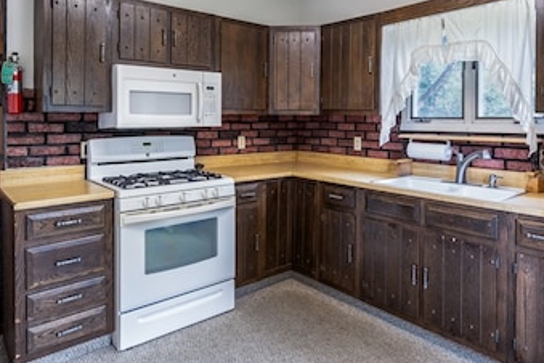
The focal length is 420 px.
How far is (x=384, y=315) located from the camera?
9.65 ft

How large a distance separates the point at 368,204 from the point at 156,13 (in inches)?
78.3

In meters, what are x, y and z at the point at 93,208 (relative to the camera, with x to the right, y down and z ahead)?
(-1.01, 0.13, 2.46)

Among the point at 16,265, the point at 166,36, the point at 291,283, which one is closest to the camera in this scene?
the point at 16,265

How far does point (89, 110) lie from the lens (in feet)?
8.79

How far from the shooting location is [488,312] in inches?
92.2

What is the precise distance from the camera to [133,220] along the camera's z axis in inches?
99.3

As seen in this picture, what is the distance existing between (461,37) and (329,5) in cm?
152

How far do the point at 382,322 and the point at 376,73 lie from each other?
69.4 inches

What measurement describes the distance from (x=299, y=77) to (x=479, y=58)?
4.85 feet

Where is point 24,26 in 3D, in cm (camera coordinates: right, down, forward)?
(-159, -101, 263)

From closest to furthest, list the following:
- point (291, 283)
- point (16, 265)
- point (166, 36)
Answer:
1. point (16, 265)
2. point (166, 36)
3. point (291, 283)

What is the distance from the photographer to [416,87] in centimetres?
307

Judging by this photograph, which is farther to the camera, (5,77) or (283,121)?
(283,121)

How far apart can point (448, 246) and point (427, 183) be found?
56cm

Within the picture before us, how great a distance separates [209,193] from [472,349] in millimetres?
1798

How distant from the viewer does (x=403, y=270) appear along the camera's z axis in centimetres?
274

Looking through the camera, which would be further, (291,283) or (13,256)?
(291,283)

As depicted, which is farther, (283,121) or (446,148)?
(283,121)

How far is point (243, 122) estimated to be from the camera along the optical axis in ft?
12.6

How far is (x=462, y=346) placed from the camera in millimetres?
2520

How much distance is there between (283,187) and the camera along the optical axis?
3379 mm

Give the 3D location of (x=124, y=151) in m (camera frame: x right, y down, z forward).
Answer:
(-1.05, -0.23, 3.02)
